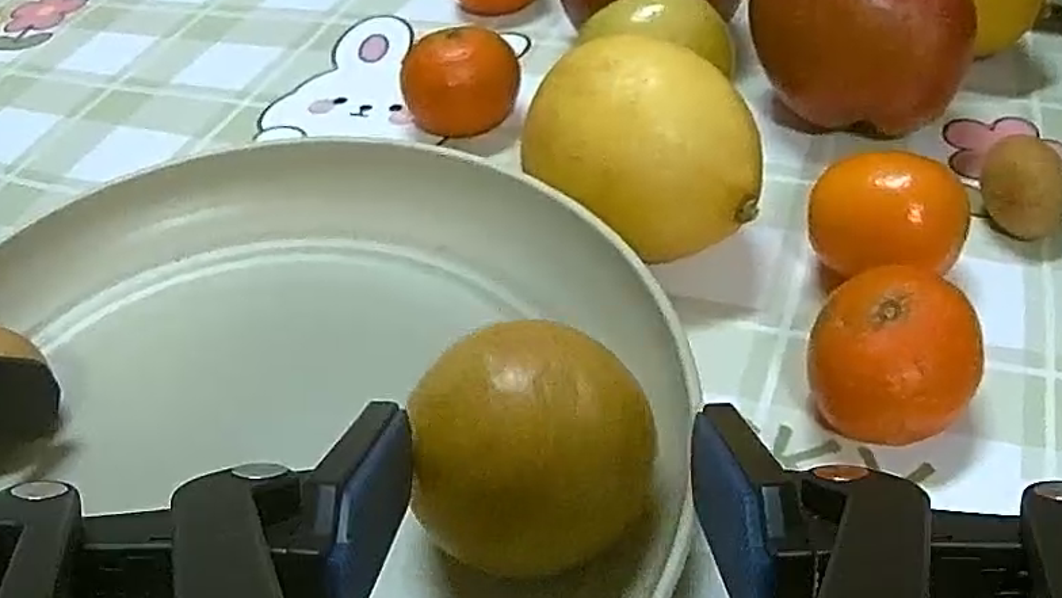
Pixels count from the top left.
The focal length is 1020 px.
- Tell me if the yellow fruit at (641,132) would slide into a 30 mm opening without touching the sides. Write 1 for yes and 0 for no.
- 0
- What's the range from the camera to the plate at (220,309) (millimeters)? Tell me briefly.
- 252 mm from the camera.
